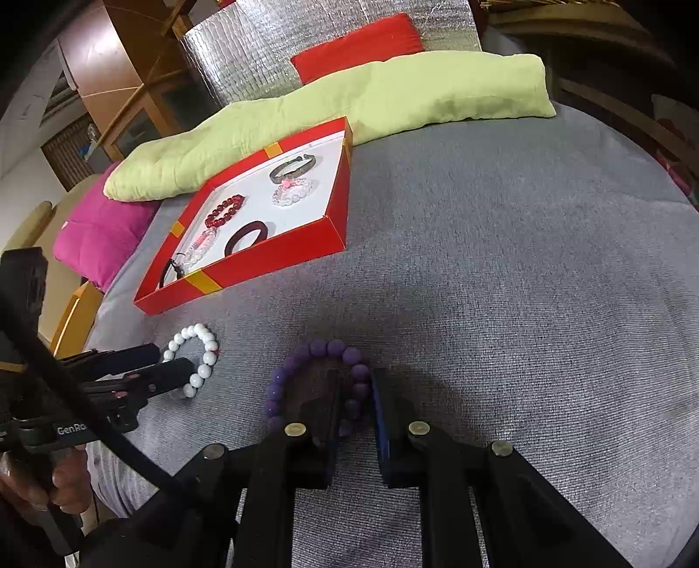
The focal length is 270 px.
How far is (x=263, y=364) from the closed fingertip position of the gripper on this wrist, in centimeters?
5.8

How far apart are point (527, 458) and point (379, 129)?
0.379 metres

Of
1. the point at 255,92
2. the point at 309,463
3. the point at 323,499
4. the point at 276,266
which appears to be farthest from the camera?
the point at 255,92

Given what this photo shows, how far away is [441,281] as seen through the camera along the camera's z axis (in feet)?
0.471

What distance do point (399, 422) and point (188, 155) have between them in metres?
0.505

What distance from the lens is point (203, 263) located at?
0.832 feet

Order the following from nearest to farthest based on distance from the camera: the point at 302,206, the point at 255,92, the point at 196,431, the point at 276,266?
the point at 196,431 < the point at 276,266 < the point at 302,206 < the point at 255,92

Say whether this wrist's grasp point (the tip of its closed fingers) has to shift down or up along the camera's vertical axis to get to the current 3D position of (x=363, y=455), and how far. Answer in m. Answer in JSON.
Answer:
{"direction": "down", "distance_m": 0.027}

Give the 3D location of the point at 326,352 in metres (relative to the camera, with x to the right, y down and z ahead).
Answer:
(-0.014, 0.024, 0.139)

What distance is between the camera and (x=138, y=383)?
11.1 centimetres

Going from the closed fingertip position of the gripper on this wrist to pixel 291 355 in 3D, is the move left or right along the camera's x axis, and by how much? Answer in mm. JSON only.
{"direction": "left", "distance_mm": 35}

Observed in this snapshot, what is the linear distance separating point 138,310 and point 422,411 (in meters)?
0.357

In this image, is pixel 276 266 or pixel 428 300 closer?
pixel 428 300

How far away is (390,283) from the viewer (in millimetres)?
154

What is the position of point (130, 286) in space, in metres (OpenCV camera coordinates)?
(-0.372, -0.036, 0.330)

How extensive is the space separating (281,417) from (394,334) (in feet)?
0.236

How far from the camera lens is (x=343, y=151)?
236 millimetres

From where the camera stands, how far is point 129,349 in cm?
16.5

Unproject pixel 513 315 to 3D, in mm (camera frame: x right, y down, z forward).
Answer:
(80, 4, 117)

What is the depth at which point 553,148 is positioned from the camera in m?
0.195

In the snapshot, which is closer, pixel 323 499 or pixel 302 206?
pixel 323 499

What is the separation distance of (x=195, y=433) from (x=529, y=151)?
38.1cm

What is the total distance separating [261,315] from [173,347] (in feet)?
0.308

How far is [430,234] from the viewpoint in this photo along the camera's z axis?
16.7cm

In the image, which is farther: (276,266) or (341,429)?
(276,266)

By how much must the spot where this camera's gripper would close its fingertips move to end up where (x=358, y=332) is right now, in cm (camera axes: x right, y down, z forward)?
(0.1, -2.3, 1.3)

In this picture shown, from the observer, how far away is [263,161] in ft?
1.192
